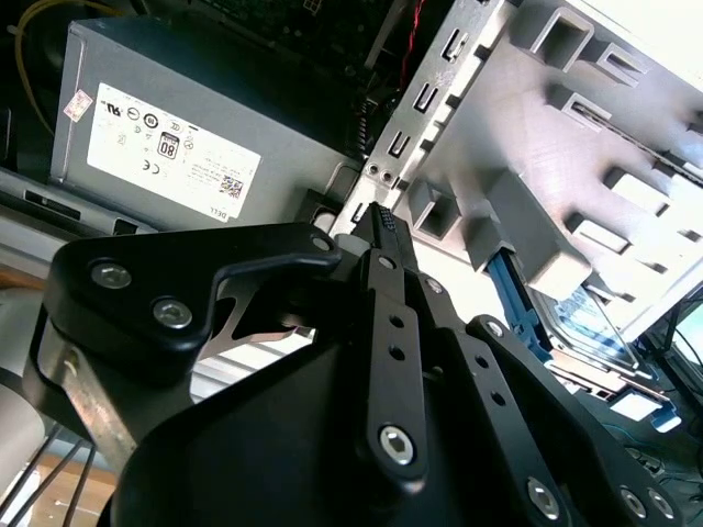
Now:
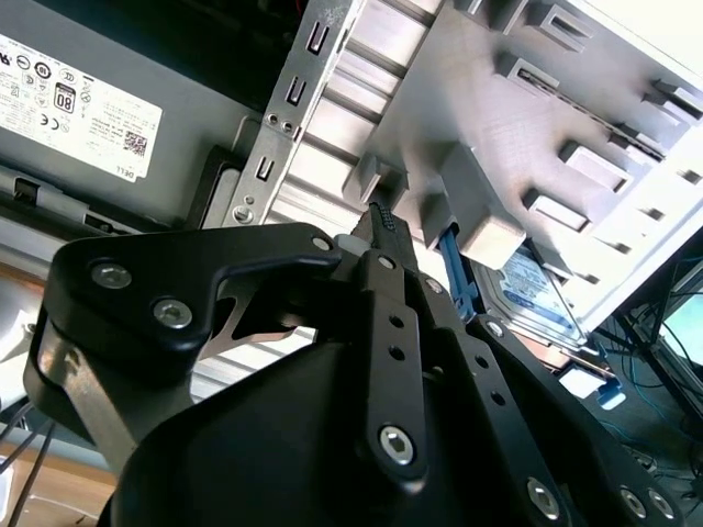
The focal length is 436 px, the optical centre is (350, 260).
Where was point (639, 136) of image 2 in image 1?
[686, 165]
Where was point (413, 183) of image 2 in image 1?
[461, 208]
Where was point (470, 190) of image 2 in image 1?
[529, 221]
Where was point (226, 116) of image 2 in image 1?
[322, 163]
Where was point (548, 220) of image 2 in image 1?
[591, 243]
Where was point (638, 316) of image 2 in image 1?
hidden
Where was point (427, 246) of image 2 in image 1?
[475, 269]
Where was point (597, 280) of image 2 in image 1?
[632, 298]
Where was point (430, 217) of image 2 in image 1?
[475, 240]
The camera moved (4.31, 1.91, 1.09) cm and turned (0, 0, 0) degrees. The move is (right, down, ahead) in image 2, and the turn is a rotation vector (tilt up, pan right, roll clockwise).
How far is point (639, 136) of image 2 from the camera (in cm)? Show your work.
In image 1: (686, 165)
Lens distortion: small
With the camera's turn undone = (686, 165) rotated by (0, 0, 0) degrees = (686, 165)
Parallax in x = 686 - 639 = 47 px
Pixels from centre = 686 - 350 = 336 px
Depth = (focal length * move right - pixels from centre * move ahead) / parallax = (436 * 4.31 - 336 * 1.09) / 47 = (1879.16 - 366.24) / 47 = 1512.92 / 47 = 32.2 cm
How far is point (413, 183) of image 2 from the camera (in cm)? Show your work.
In image 1: (461, 208)
Lens distortion: small
With the camera's turn undone = (461, 208) rotated by (0, 0, 0) degrees = (461, 208)
Parallax in x = 461 - 413 = 48 px
Pixels from centre = 461 - 350 = 111 px
Depth = (focal length * move right - pixels from centre * move ahead) / parallax = (436 * 4.31 - 111 * 1.09) / 48 = (1879.16 - 120.99) / 48 = 1758.17 / 48 = 36.6 cm
